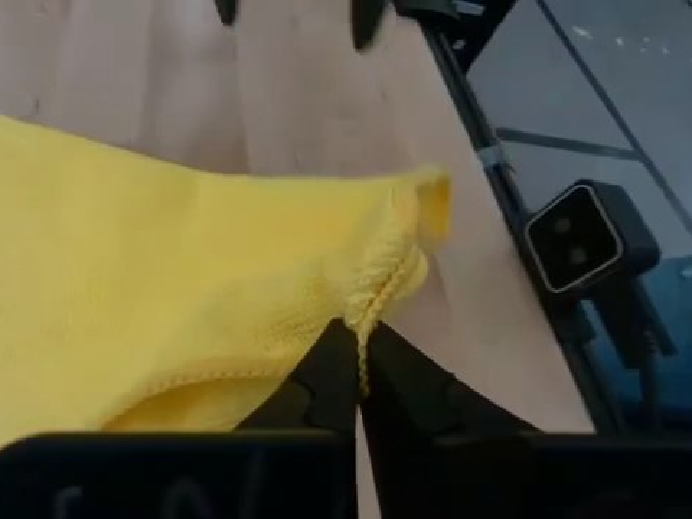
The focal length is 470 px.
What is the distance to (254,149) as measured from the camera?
0.245m

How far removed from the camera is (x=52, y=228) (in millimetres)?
175

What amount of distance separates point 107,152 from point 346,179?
0.120 meters

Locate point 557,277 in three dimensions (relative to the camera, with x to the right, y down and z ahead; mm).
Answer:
(108, 9, 246)

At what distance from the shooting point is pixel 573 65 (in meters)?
2.337

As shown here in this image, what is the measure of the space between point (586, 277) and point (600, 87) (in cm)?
249.2

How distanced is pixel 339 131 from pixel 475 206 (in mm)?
92

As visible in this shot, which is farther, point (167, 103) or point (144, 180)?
point (167, 103)

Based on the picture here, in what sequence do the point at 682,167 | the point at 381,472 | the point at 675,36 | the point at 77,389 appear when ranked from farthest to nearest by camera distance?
the point at 675,36
the point at 682,167
the point at 77,389
the point at 381,472

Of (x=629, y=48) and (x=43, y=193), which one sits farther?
(x=629, y=48)

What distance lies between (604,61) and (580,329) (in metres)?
2.766

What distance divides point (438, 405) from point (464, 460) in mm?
16

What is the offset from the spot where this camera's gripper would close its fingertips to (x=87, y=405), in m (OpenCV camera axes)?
(-0.089, 0.028, 0.037)

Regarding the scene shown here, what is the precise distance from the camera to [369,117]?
11.55 inches

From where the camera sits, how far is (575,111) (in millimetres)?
2095

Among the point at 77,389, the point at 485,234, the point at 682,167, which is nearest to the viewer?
the point at 77,389

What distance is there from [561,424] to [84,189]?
0.776 ft

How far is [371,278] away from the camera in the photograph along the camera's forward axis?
0.114 m

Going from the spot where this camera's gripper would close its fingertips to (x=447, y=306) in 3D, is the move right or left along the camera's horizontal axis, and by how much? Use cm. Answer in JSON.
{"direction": "right", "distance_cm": 4.6}

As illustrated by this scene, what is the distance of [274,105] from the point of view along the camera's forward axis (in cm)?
26.9

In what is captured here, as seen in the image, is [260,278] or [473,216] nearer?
[260,278]

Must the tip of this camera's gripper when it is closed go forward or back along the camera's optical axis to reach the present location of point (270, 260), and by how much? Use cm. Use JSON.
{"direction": "forward", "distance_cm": 8.2}

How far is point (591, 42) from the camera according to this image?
2.565 meters

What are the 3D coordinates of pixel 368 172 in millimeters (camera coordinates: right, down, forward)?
(12, -49, 266)

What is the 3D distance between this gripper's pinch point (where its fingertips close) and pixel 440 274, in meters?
0.142

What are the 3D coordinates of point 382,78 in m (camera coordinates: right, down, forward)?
(0.025, -0.123, 0.321)

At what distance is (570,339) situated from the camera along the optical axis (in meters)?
0.247
